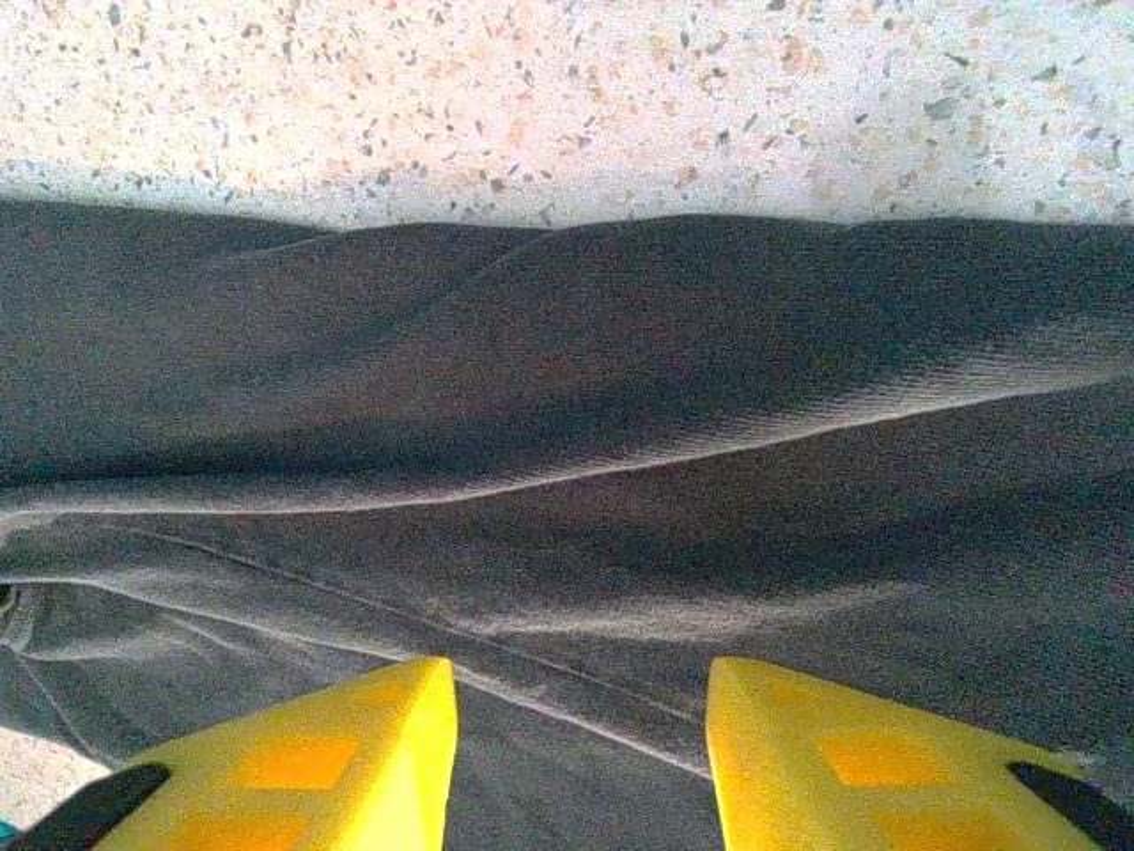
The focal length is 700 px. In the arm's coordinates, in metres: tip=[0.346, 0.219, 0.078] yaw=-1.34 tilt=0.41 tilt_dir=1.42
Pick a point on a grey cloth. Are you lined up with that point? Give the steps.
Grey cloth: pixel (585, 461)
Going straight down, the gripper lands at: (681, 524)
Gap right in the picture ≈ -0.018 m
Gap up in the picture ≈ 0.014 m
Picture right, in the arm's axes = (cos(yaw), sin(yaw)) = (cos(-1.34), sin(-1.34)) = (0.229, -0.973)
Picture up, in the arm's axes = (-sin(yaw), cos(yaw)) = (0.973, 0.229)
Move = gap right · picture right + gap up · picture up = -0.018 · (0.229, -0.973) + 0.014 · (0.973, 0.229) = (0.010, 0.021) m
New position = tip + move = (0.346, 0.219) + (0.010, 0.021) = (0.356, 0.240) m
Distance to move = √(0.010² + 0.021²) = 0.023 m
Lined up (within 0.02 m)? 0.023 ≥ 0.02, so no
